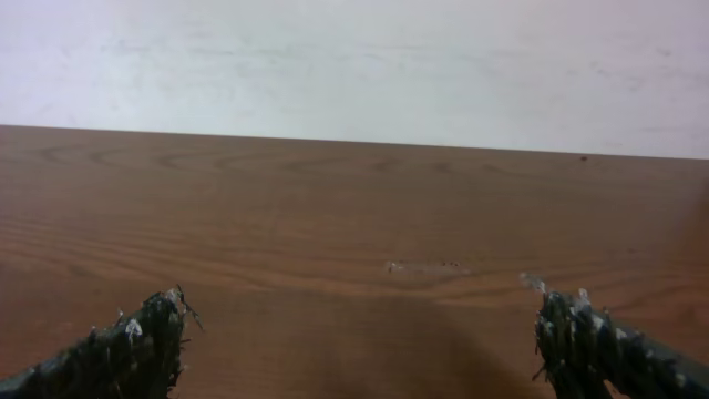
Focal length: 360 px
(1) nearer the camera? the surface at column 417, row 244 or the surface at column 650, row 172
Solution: the surface at column 417, row 244
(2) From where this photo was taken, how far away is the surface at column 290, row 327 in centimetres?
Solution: about 29.3 centimeters
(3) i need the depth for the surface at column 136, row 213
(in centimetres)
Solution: about 42.3 centimeters
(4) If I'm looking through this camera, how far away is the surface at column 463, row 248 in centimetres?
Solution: about 38.1 centimeters
